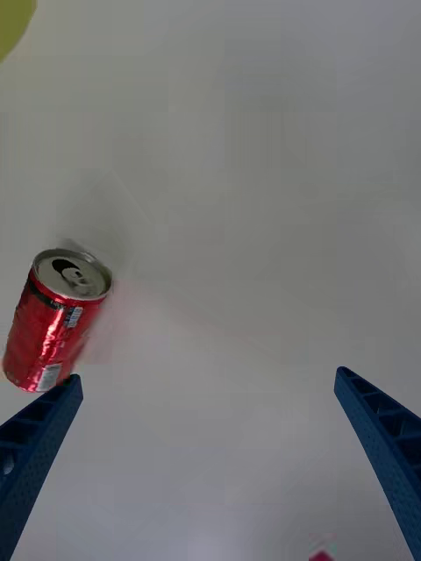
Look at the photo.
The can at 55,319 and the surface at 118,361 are 7.2 cm apart.
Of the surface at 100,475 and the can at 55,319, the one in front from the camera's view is the can at 55,319.
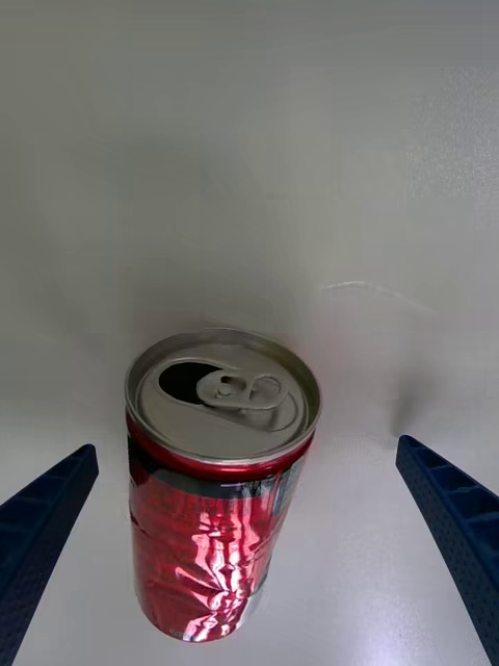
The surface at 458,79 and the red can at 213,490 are 10.8 cm apart.
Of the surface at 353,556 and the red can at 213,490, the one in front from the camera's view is the red can at 213,490.
